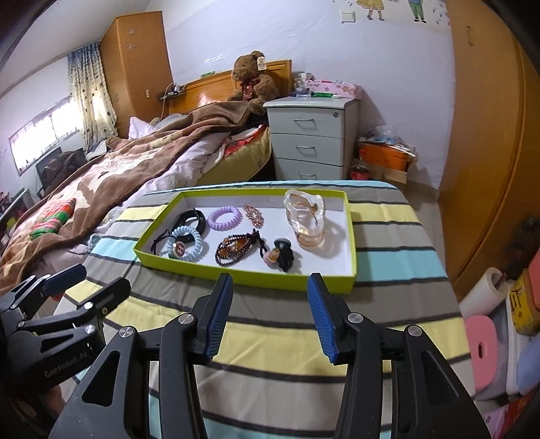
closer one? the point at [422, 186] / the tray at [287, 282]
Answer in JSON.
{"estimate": "tray at [287, 282]"}
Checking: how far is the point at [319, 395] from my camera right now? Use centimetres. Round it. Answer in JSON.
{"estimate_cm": 13}
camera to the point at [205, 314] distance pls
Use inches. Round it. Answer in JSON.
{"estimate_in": 3}
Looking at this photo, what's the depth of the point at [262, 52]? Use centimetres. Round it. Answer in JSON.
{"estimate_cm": 111}
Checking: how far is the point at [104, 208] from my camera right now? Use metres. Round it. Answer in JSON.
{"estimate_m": 0.52}
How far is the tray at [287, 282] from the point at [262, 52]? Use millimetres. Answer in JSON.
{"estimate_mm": 1607}
